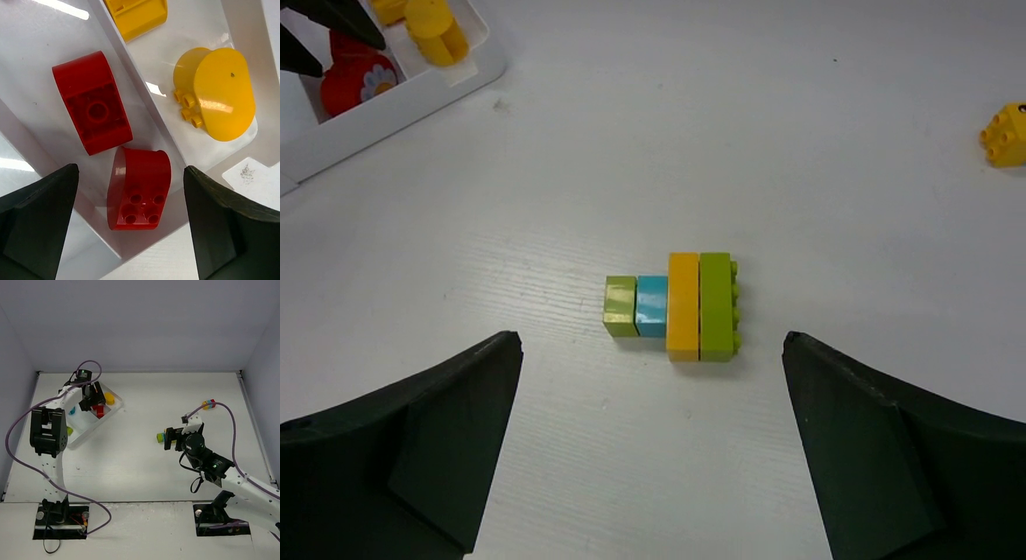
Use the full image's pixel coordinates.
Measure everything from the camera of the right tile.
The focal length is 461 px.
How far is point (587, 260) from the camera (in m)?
0.332
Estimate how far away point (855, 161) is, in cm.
34.0
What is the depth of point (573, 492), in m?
0.273
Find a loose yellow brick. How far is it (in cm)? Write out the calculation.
Location: (1005, 132)
Opposite edges: (1002, 107), (1002, 167)
Apparent size = 167 − 107 = 60 px
Physical size ≈ 4.0 cm
Depth = focal length × physical size ÷ apparent size = 461 × 4.0 ÷ 60 = 30.7 cm
